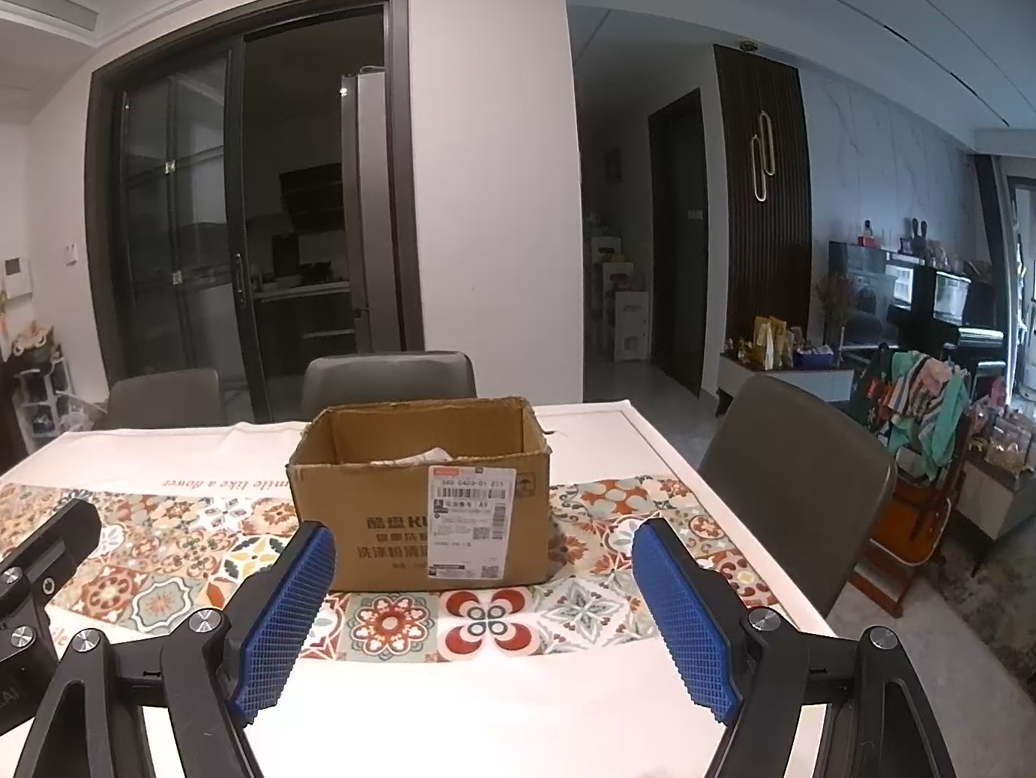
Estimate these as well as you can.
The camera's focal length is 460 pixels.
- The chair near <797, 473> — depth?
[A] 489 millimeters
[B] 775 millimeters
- [A] 489 millimeters
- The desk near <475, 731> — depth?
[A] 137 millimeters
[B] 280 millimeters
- [B] 280 millimeters
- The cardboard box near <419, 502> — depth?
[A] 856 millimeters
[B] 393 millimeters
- [B] 393 millimeters
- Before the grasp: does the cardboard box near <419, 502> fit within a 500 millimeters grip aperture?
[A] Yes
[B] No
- [A] Yes
